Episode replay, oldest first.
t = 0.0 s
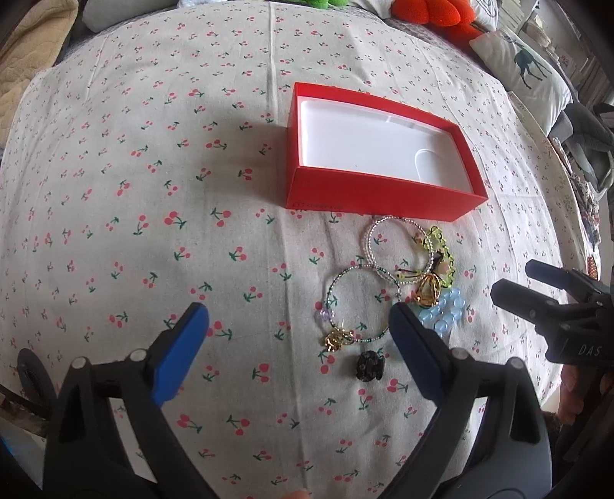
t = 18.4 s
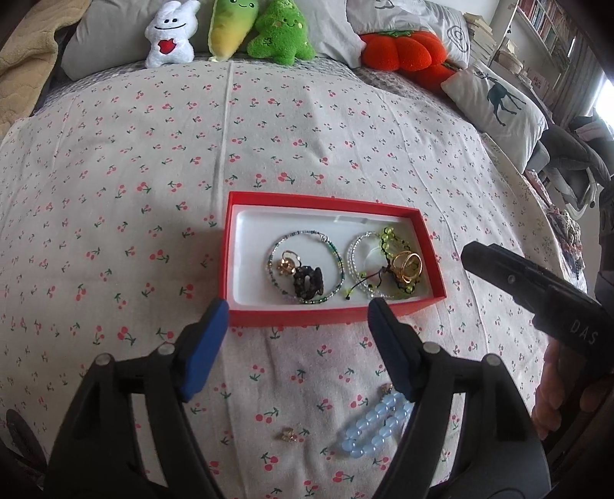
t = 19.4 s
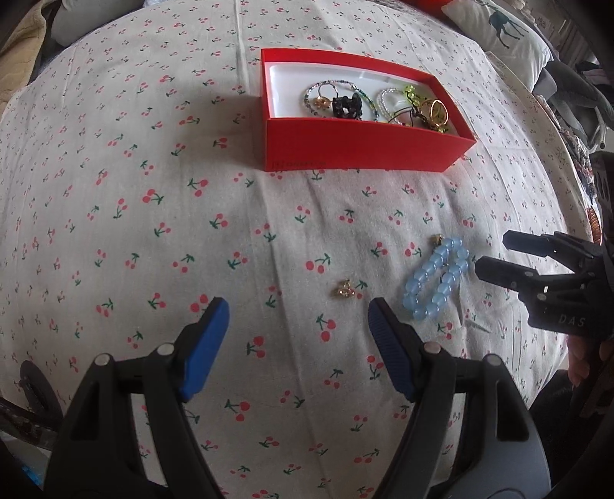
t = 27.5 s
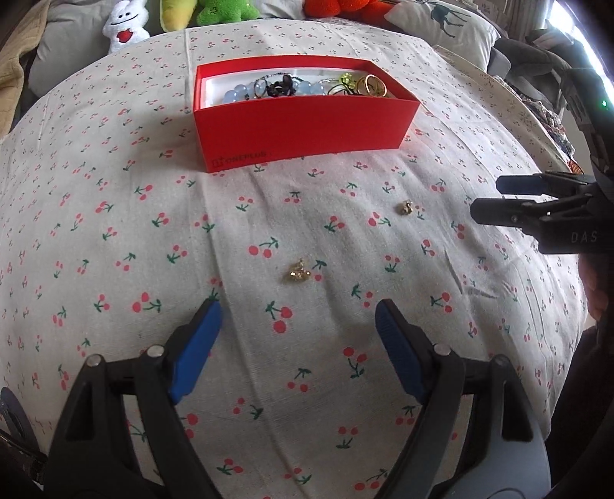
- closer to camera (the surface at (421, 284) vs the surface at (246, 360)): The surface at (246, 360)
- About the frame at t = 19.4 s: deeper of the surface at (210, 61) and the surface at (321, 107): The surface at (210, 61)
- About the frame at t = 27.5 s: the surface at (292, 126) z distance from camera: 152 mm
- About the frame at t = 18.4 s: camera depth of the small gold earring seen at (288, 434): 138 mm
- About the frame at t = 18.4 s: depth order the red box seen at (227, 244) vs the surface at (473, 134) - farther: The surface at (473, 134)
